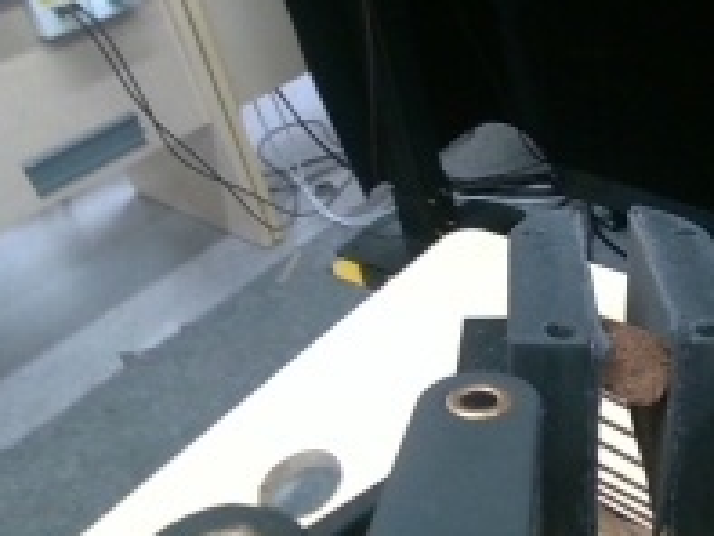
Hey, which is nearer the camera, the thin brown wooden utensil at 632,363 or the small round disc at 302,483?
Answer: the thin brown wooden utensil
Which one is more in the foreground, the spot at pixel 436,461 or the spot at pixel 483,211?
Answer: the spot at pixel 436,461
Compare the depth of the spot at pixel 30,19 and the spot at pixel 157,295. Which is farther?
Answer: the spot at pixel 157,295
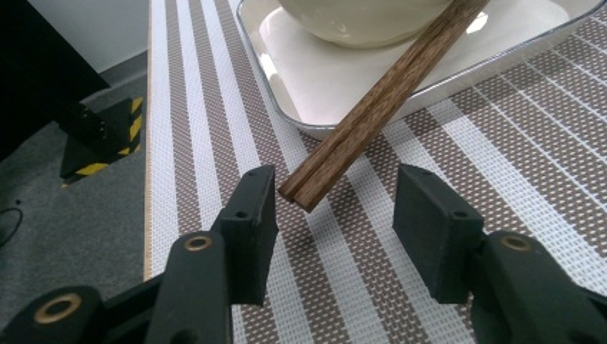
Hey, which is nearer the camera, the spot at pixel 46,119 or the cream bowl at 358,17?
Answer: the cream bowl at 358,17
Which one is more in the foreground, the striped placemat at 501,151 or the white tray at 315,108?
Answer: the striped placemat
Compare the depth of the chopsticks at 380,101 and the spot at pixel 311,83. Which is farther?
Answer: the spot at pixel 311,83
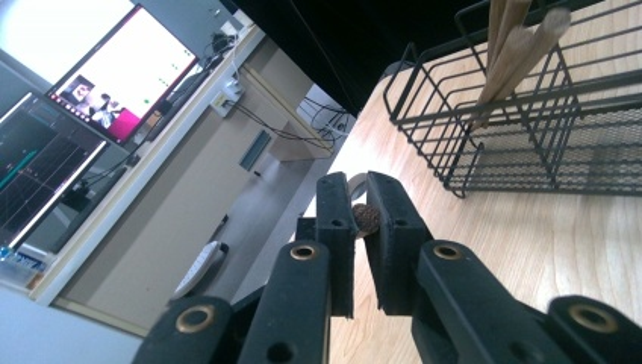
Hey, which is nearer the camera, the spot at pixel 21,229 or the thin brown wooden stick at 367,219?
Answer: the thin brown wooden stick at 367,219
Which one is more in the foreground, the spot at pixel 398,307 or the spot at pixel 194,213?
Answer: the spot at pixel 398,307
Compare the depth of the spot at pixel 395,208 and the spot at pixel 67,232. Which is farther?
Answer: the spot at pixel 67,232
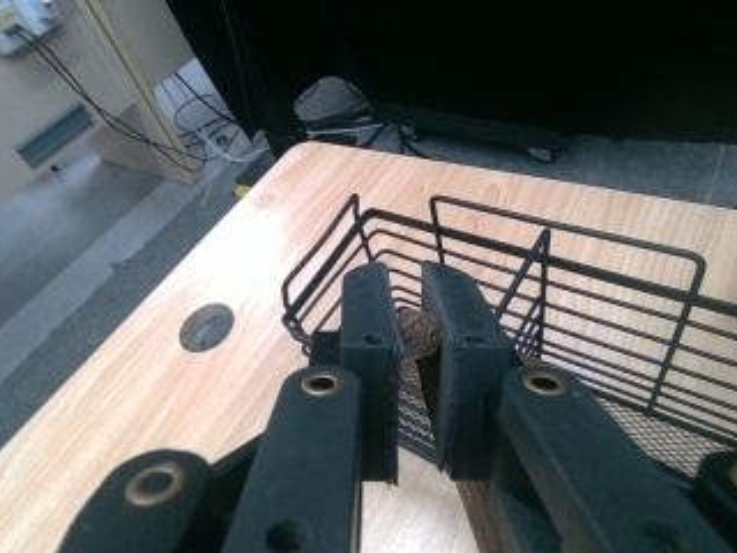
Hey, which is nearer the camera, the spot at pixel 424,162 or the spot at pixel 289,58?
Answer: the spot at pixel 424,162
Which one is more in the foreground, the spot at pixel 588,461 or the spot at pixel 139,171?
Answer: the spot at pixel 588,461
